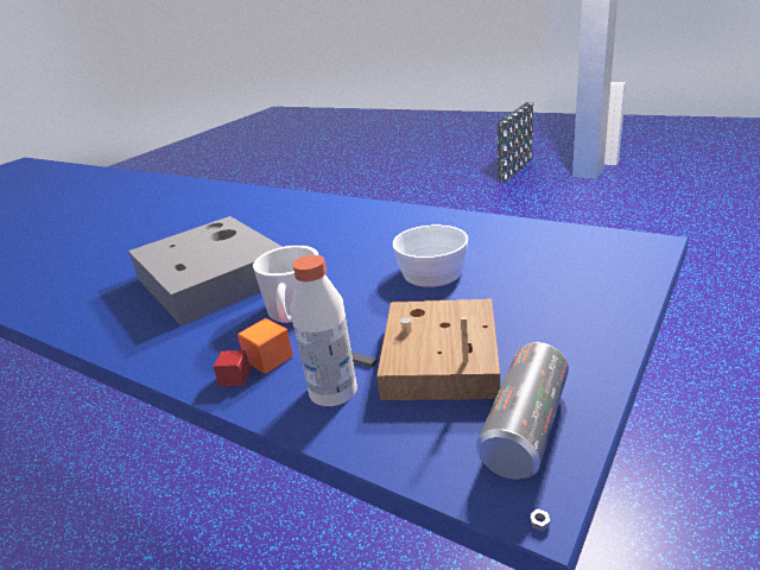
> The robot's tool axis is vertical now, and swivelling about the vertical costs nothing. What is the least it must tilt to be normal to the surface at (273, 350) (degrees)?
90
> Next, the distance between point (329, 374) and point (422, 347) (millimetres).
104
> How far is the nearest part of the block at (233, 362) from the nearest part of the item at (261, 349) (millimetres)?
5
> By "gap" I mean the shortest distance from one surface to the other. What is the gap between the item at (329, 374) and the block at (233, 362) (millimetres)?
77
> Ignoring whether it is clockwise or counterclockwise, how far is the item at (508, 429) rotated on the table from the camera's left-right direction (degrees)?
64
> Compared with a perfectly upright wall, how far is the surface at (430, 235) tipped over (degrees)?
8
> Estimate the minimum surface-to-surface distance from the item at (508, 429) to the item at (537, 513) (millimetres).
28
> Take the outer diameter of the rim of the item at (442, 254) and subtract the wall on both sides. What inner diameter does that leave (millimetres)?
100
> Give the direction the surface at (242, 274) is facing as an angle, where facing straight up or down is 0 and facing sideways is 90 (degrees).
90
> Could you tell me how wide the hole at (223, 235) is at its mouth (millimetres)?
43
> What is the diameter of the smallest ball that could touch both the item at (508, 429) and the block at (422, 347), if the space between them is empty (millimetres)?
6
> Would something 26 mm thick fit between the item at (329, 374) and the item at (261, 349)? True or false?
True.
